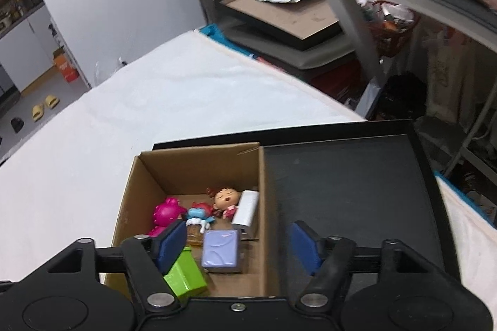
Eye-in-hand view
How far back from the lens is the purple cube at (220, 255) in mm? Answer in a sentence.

Along the camera's viewing axis, the purple cube at (220, 255) is 263mm out.

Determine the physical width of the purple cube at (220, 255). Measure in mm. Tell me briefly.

The true width of the purple cube at (220, 255) is 38mm.

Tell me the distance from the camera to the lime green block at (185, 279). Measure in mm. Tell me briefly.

The depth of the lime green block at (185, 279) is 242mm.

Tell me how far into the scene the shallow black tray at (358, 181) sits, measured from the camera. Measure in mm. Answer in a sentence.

The distance from the camera to the shallow black tray at (358, 181) is 329mm.

